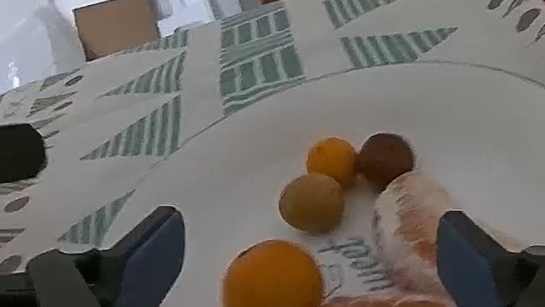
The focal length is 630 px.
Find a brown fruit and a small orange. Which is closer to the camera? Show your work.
Brown fruit: at (314, 199), depth ≈ 25.6 cm
Small orange: at (272, 283), depth ≈ 20.9 cm
Depths: 20.9 < 25.6
Closer to the camera: small orange
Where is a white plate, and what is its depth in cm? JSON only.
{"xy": [518, 158], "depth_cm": 24.2}
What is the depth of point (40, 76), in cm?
162.0
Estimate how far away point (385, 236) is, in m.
0.228
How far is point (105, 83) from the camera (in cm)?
49.3
